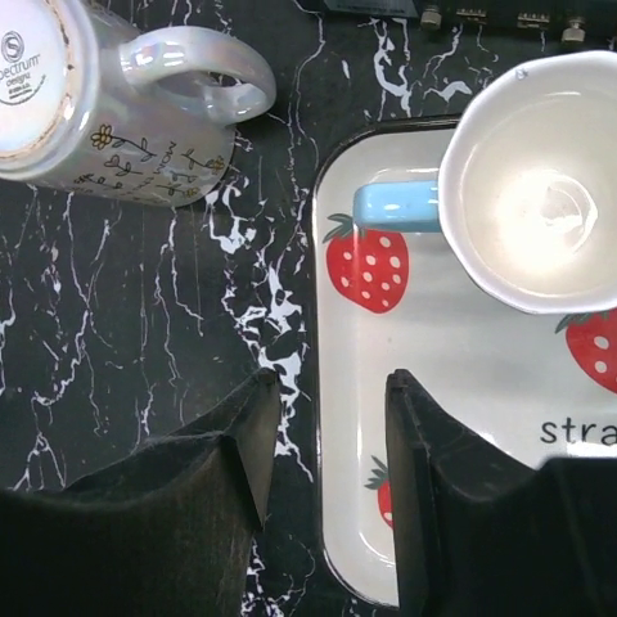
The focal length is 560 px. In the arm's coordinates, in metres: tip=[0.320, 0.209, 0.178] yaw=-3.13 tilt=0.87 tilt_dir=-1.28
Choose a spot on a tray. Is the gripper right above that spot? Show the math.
Tray: pixel (559, 386)
Spot straight below the gripper: (432, 332)
Offset right in the picture: about 0.066 m
Offset up in the picture: about -0.027 m
Picture right, in the arm's axes = (cos(yaw), sin(yaw)) = (cos(-3.13), sin(-3.13)) = (-1.000, -0.012)
Picture up, in the arm's axes = (-sin(yaw), cos(yaw)) = (0.012, -1.000)
Move = offset right * picture right + offset up * picture up = 0.066 * (-1.000, -0.012) + (-0.027) * (0.012, -1.000) = (-0.066, 0.026) m
Target = tip + move = (0.320, 0.209) + (-0.066, 0.026) = (0.254, 0.235) m
Distance to move = sqrt((-0.066)^2 + 0.026^2) = 0.071 m
Lined up (within 0.02 m)? 0.071 >= 0.02, so no
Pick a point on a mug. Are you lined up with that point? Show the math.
Mug: pixel (86, 108)
Spot straight below the gripper: (432, 332)
Offset right in the picture: about -0.119 m
Offset up in the picture: about 0.096 m
Picture right, in the arm's axes = (cos(yaw), sin(yaw)) = (cos(-3.13), sin(-3.13)) = (-1.000, -0.012)
Picture up, in the arm's axes = (-sin(yaw), cos(yaw)) = (0.012, -1.000)
Move = offset right * picture right + offset up * picture up = -0.119 * (-1.000, -0.012) + 0.096 * (0.012, -1.000) = (0.120, -0.095) m
Target = tip + move = (0.320, 0.209) + (0.120, -0.095) = (0.440, 0.114) m
Distance to move = sqrt(0.120^2 + (-0.095)^2) = 0.153 m
Lined up (within 0.02 m)? 0.153 >= 0.02, so no
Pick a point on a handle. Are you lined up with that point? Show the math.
Handle: pixel (392, 205)
Spot straight below the gripper: (432, 332)
Offset right in the picture: about 0.003 m
Offset up in the picture: about 0.054 m
Picture right, in the arm's axes = (cos(yaw), sin(yaw)) = (cos(-3.13), sin(-3.13)) = (-1.000, -0.012)
Picture up, in the arm's axes = (-sin(yaw), cos(yaw)) = (0.012, -1.000)
Move = offset right * picture right + offset up * picture up = 0.003 * (-1.000, -0.012) + 0.054 * (0.012, -1.000) = (-0.002, -0.054) m
Target = tip + move = (0.320, 0.209) + (-0.002, -0.054) = (0.318, 0.155) m
Distance to move = sqrt((-0.002)^2 + (-0.054)^2) = 0.054 m
Lined up (within 0.02 m)? 0.054 >= 0.02, so no
